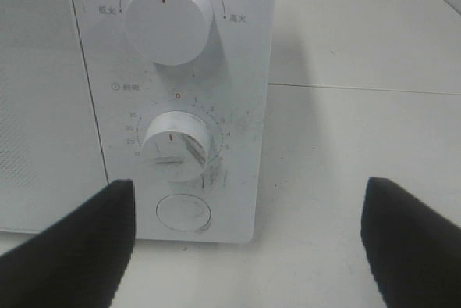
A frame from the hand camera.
- What distance is the power knob @ (168, 19) from the robot's fingertips? Tell me briefly.
- roughly 90 mm
